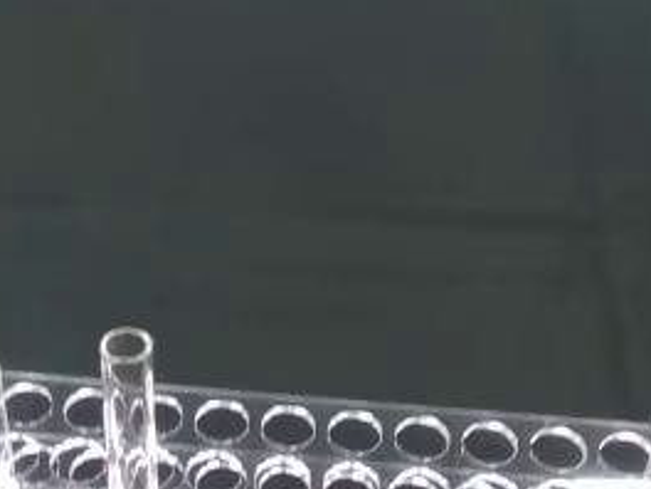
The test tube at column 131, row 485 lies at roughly 49.6 cm from the camera.
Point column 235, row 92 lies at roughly 80.6 cm from the camera.
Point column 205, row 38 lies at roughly 84.4 cm from the camera.
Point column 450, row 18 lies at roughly 87.0 cm from the camera.
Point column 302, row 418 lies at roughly 57.8 cm from the camera.
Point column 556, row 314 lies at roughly 69.0 cm from the camera.
